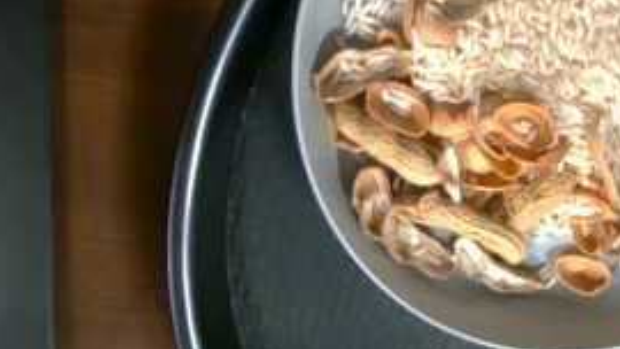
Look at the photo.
[request] How far does the camera sit from point <522, 189>? No need to be exact.
[reply] 223 mm
[request] I need the actual distance from point <522, 189> to point <63, 297>, not the on-screen one. No need to be exact.
[reply] 148 mm
[request] I need to know which of point <591, 143> and point <63, 297> is farther from the camera.
[reply] Point <63, 297>
[request] At what distance from the camera does point <76, 173> appear? No need to be exact.
[reply] 235 mm
[request] Tell me the distance from the camera to point <97, 191>. No need to be exact.
[reply] 237 mm
[request] If you stretched a string from point <591, 143> straight to point <76, 173>, how long would it be? No need to be exact.
[reply] 155 mm
[request] Please report the distance between the lens and point <386, 143>. No need to be exact.
[reply] 219 mm
[request] How far is point <97, 191> from point <67, 187>? No need to be exact.
[reply] 9 mm
